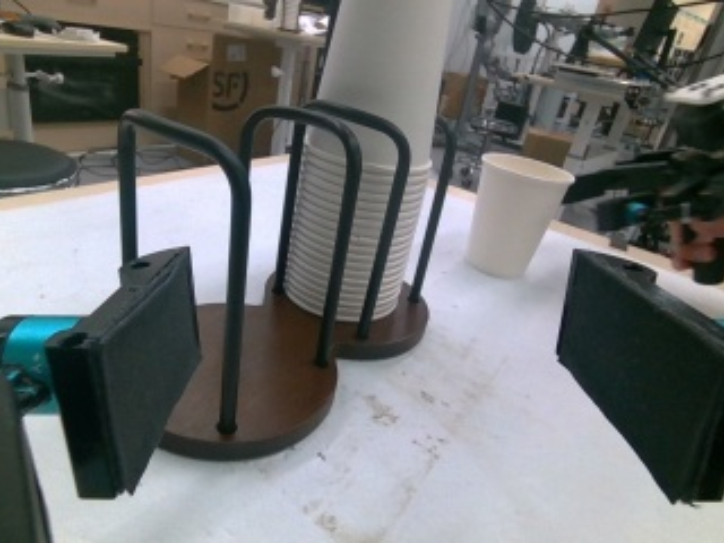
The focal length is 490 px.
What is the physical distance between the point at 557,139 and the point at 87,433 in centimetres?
405.9

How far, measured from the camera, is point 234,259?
162 mm

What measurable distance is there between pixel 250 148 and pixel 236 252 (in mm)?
95

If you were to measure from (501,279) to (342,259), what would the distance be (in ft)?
0.793

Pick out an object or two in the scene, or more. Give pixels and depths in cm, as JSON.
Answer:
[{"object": "cup holder", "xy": [252, 385], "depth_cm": 22.5}]

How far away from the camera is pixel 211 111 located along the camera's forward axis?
2362mm

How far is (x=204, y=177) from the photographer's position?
53.9 cm

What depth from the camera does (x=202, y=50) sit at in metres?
2.624

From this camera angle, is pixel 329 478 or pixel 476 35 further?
pixel 476 35

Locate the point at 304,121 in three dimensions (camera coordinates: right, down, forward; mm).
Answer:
(-27, -69, 222)

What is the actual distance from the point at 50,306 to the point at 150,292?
0.237 meters

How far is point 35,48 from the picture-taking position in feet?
4.037

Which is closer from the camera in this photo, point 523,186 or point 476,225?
point 523,186

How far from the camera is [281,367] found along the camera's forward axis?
0.241 metres

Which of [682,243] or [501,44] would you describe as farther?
[501,44]

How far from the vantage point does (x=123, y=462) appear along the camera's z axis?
6.6 centimetres

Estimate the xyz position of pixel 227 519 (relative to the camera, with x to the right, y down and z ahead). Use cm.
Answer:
(-4.9, 9.0, 17.4)

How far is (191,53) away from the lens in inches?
101.30
